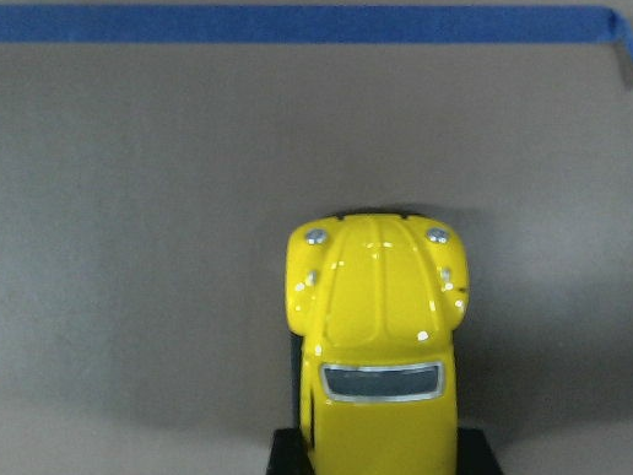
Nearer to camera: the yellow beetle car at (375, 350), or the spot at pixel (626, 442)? the yellow beetle car at (375, 350)
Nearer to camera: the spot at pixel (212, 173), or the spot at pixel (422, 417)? the spot at pixel (422, 417)
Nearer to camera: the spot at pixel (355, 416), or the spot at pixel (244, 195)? the spot at pixel (355, 416)
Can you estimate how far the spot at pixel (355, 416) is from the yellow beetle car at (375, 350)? ~1.6 cm
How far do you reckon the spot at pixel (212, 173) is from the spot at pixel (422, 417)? ~9.0 cm
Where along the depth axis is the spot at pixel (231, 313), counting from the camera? ~17.4 cm
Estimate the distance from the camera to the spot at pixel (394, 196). ~16.8 cm
